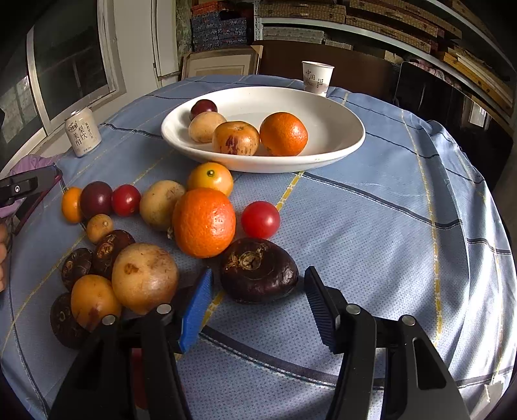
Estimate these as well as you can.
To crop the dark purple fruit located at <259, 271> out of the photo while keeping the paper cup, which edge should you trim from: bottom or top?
bottom
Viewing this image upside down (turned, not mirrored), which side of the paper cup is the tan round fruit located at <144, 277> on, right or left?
right
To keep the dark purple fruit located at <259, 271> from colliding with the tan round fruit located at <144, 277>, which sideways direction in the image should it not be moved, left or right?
left
